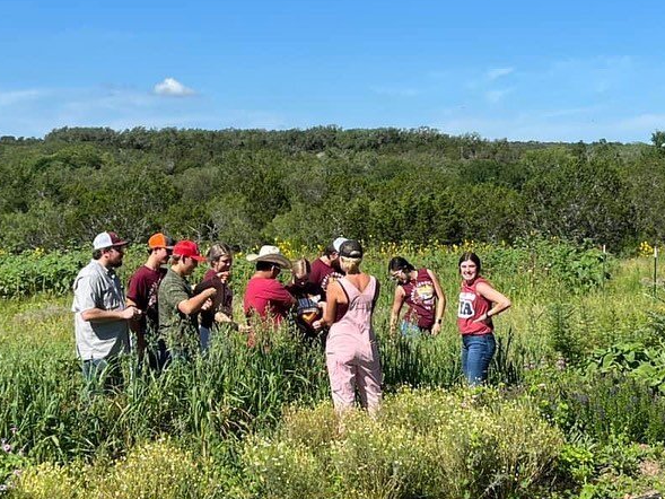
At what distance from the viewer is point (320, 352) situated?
583cm

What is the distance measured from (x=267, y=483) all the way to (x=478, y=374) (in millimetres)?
2697

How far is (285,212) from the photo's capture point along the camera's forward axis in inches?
1584

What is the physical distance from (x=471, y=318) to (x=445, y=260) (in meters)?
9.59

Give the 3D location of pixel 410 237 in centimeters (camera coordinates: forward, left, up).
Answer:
(2697, -262, 40)

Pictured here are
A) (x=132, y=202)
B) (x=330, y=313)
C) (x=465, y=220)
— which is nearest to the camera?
(x=330, y=313)

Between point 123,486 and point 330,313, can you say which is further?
point 330,313

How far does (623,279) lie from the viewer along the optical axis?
14777mm

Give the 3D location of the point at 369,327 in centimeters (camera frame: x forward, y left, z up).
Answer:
(544, -25, -53)

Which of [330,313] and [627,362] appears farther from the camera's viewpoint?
[627,362]

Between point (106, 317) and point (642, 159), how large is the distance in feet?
132

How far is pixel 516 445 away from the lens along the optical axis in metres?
4.67

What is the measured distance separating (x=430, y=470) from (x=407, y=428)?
445 mm

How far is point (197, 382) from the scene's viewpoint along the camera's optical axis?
5.15m

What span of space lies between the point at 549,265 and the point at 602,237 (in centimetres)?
1220

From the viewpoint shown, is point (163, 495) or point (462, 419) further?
point (462, 419)

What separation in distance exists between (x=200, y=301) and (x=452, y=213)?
22.8 meters

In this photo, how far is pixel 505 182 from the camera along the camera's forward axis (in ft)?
184

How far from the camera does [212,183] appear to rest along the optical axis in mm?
54460

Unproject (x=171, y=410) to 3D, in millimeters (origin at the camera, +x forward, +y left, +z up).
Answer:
(4994, 1005, -1002)

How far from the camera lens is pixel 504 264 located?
1526cm

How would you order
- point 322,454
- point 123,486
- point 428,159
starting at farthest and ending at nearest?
point 428,159, point 322,454, point 123,486

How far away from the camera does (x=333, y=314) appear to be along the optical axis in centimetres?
537
